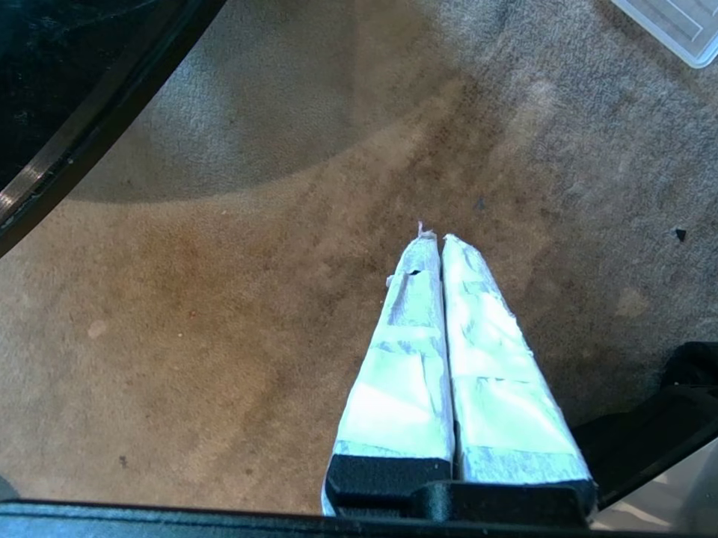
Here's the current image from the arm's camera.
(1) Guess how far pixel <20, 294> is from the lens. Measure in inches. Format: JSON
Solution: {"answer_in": 24.6}
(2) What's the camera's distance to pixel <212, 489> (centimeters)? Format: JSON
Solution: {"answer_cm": 63.3}
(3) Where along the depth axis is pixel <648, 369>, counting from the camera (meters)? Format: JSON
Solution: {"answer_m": 0.564}
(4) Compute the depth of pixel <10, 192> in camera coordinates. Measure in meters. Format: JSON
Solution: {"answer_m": 0.134}
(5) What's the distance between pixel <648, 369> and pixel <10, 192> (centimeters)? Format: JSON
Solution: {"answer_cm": 63.4}
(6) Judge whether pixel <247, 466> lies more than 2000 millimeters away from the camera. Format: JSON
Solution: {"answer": false}
